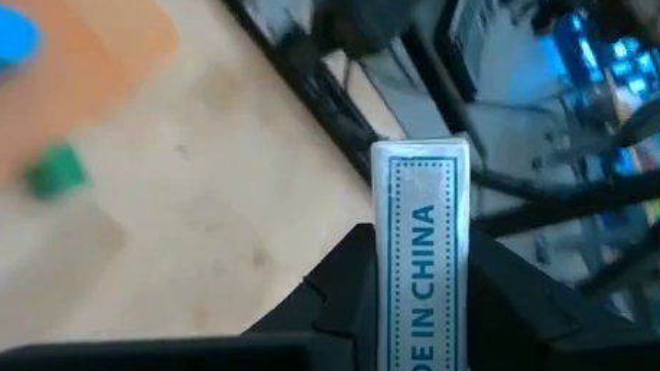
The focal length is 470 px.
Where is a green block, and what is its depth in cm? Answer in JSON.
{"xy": [57, 175], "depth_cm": 30.2}
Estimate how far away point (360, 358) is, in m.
0.061
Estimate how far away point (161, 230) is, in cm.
38.5
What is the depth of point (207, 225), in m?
0.425
